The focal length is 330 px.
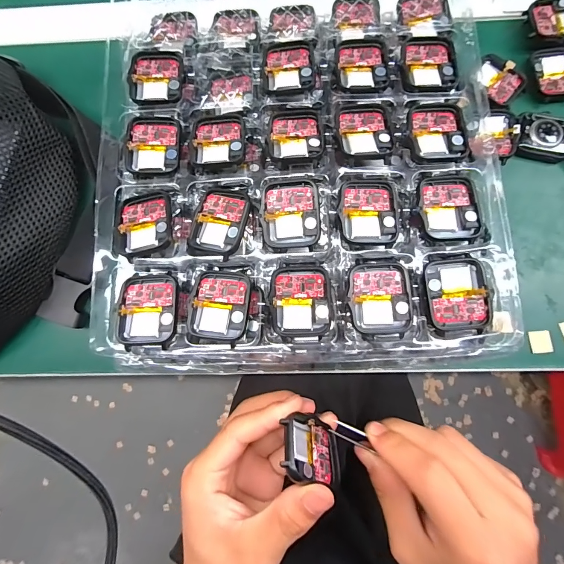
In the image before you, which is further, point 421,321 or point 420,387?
point 420,387

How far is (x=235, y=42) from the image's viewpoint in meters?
0.241

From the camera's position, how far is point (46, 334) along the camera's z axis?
268 millimetres

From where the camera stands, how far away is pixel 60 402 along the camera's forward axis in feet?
3.130

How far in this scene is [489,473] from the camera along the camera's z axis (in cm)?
20.0

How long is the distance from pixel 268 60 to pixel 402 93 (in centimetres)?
10.0

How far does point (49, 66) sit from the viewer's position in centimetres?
28.9

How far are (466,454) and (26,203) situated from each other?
0.339m

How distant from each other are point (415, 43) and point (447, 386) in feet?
3.071

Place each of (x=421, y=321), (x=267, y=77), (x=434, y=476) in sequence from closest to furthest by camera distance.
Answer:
(x=434, y=476) → (x=421, y=321) → (x=267, y=77)

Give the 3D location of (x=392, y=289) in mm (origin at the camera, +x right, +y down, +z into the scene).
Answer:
(69, 3, 211)

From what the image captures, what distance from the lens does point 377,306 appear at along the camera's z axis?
0.695 feet

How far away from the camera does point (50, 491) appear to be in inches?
37.38

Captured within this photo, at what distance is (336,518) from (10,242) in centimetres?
38.4

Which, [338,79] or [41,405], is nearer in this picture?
[338,79]

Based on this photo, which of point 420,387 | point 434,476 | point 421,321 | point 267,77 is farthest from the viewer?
point 420,387

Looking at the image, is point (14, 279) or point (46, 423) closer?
point (14, 279)

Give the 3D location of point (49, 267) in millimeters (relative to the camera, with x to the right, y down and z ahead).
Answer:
(-182, -13, 261)

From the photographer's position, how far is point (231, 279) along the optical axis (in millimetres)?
220

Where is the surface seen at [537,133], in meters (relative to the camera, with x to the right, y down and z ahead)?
(0.203, -0.119, 0.254)

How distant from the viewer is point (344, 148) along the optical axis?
0.700 ft

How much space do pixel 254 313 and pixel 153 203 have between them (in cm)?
10.2

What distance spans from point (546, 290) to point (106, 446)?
3.493ft
